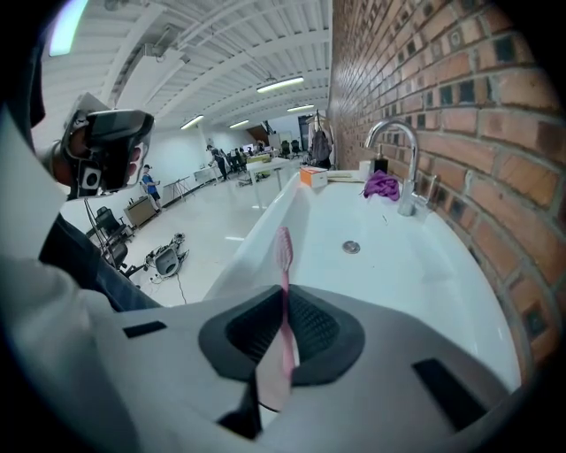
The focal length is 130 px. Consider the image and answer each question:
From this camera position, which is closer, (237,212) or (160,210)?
(237,212)

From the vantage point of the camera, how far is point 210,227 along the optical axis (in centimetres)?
229.6

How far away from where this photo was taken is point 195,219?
2642 millimetres

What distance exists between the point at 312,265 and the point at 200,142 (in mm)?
6662

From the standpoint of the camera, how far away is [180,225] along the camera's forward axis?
2547 millimetres

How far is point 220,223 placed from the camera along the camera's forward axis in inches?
93.04

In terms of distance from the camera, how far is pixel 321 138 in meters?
2.079

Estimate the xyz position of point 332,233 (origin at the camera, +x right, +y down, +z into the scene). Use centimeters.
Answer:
(14.0, 3.0, 37.1)

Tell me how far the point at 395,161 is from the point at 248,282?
69.8 centimetres

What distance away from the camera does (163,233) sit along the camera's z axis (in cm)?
237.4

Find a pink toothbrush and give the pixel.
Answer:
(285, 266)

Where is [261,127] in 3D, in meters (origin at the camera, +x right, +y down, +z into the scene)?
(-0.998, -4.126, 5.047)

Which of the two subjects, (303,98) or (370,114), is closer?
(370,114)

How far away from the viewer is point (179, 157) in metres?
4.030

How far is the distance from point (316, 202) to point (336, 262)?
31.2 centimetres

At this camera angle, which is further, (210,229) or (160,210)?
(160,210)

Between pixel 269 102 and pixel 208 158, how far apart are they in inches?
134.35

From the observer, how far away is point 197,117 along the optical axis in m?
3.410
